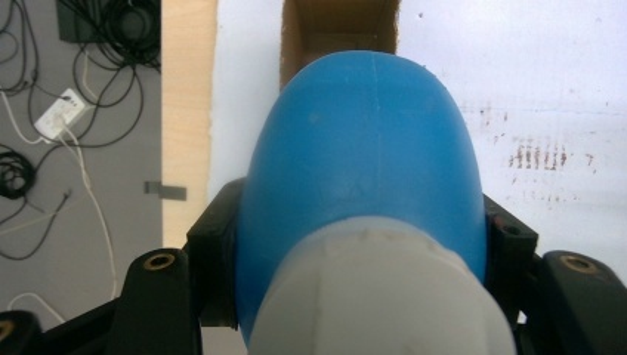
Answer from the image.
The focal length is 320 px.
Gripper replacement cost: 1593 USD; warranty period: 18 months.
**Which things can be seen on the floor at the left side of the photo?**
Black and white cables, a white power strip

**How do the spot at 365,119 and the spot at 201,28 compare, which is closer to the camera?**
The spot at 365,119.

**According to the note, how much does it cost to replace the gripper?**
1593 USD

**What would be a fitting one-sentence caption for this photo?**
A robot gripper holds a rounded plastic object above a work table.

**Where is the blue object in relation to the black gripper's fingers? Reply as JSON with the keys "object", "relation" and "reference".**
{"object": "blue object", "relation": "between", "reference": "black gripper fingers"}

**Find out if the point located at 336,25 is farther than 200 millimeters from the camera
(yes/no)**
Yes.

